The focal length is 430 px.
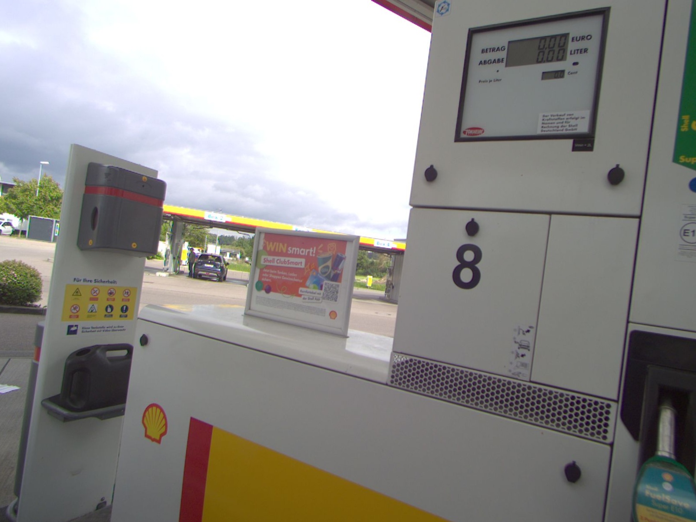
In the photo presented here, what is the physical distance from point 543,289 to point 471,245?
18.8 ft

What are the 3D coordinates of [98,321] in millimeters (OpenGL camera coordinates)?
(-4711, -1101, -8172)

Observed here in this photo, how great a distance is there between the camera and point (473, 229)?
3231 centimetres

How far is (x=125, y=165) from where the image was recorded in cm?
216

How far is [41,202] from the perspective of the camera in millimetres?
46399

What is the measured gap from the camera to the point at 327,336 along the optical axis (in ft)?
37.4

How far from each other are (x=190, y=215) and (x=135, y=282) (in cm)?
2274

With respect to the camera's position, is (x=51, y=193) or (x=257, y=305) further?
(x=51, y=193)

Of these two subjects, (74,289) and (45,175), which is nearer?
(74,289)

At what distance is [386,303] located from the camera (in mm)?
26311

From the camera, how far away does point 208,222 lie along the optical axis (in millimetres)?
27924

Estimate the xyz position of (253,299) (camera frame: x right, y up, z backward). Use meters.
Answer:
(-3.93, -1.57, -17.95)

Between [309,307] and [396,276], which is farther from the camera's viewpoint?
[396,276]

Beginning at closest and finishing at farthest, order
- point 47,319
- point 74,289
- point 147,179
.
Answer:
1. point 147,179
2. point 47,319
3. point 74,289

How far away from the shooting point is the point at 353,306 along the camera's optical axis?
22.2 metres

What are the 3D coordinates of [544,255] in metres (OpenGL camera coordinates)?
(11.15, 0.27, -24.11)

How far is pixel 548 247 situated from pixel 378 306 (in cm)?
1031

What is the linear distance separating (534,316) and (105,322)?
25380mm

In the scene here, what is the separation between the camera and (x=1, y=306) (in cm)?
782

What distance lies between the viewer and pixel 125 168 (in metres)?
2.16

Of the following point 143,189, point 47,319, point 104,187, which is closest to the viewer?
point 143,189

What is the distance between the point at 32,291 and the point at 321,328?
703 centimetres

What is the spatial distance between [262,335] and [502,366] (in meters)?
5.45
